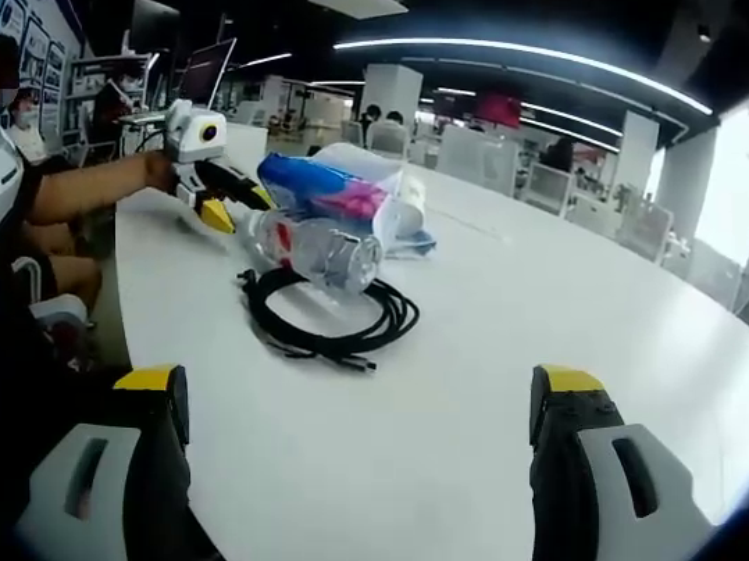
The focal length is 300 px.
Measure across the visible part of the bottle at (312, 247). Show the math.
Physical span ≈ 5.5 cm
Edge pixels: (302, 275), (323, 218)
Span in pixels = √((323 − 302)² + (275 − 218)²) = 61 px
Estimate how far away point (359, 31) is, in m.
3.486
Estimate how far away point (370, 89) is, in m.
4.386
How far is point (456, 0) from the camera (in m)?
2.148
